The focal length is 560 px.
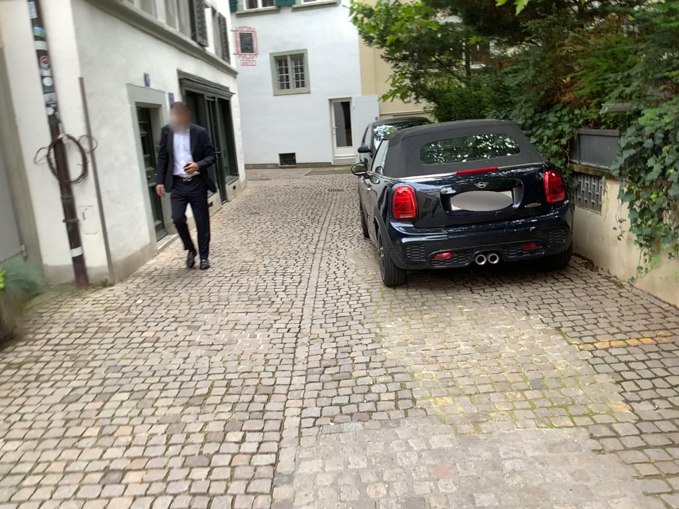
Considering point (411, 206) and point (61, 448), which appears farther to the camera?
point (411, 206)

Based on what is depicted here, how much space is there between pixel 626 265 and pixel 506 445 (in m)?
2.66

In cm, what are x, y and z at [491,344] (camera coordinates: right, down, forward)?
(100, 57, 359)

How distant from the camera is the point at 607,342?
3424 millimetres

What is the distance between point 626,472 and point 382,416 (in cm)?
112

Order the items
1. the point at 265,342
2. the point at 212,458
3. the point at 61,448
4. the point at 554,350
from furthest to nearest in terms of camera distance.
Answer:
the point at 265,342 → the point at 554,350 → the point at 61,448 → the point at 212,458

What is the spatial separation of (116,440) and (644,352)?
9.63ft

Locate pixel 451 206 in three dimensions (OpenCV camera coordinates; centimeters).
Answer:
(97, -40, 464)

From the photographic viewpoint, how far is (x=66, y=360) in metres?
3.94

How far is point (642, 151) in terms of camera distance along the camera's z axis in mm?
4008

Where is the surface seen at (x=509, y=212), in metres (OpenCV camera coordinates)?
(1.47, -0.36, 4.72)

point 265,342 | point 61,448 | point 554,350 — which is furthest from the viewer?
point 265,342

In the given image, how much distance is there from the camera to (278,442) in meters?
2.74

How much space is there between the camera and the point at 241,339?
4125mm

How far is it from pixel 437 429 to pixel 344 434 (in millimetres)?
449

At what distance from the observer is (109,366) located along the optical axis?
3805 millimetres

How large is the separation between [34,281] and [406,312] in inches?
117

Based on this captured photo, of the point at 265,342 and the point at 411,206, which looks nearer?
the point at 265,342

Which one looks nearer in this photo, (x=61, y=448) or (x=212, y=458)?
(x=212, y=458)

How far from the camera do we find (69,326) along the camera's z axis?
15.3 ft

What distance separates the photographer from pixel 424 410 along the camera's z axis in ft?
9.48

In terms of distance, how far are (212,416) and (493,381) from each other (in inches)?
61.0

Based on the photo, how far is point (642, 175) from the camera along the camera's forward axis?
4004 millimetres
